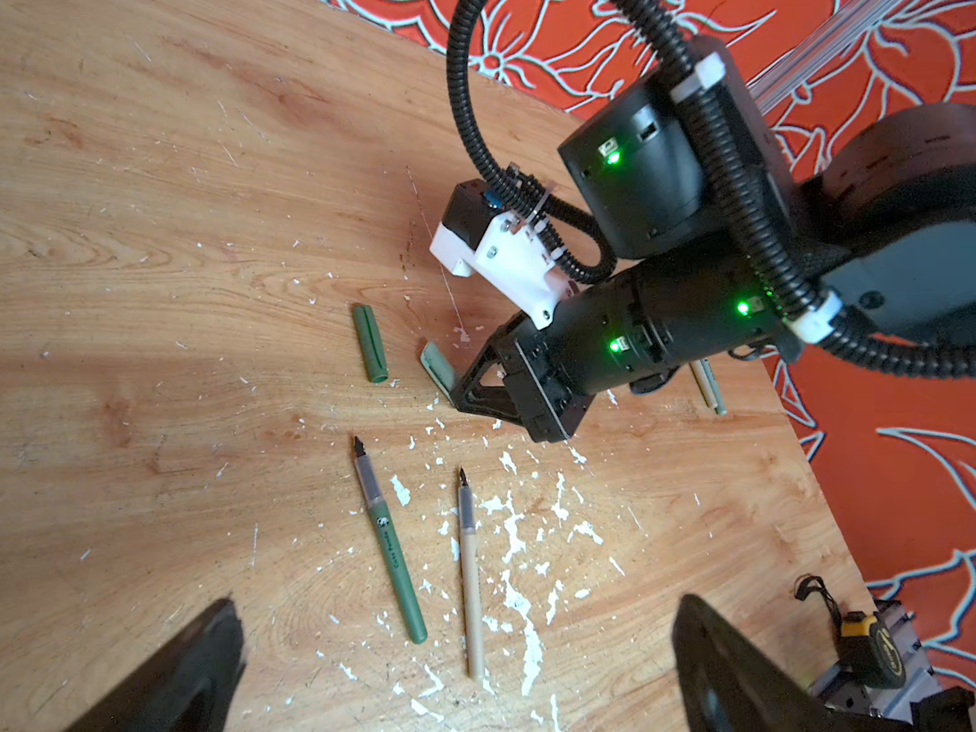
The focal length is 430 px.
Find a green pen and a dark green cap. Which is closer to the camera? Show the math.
Green pen: at (377, 507), depth ≈ 27.7 cm
Dark green cap: at (365, 318), depth ≈ 32.1 cm
Depths: 27.7 < 32.1
Closer to the camera: green pen
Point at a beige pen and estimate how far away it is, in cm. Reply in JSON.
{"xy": [463, 490], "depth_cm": 31.3}
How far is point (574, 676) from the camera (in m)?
0.310
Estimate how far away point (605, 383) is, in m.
0.248
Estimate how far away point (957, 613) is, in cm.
55.4
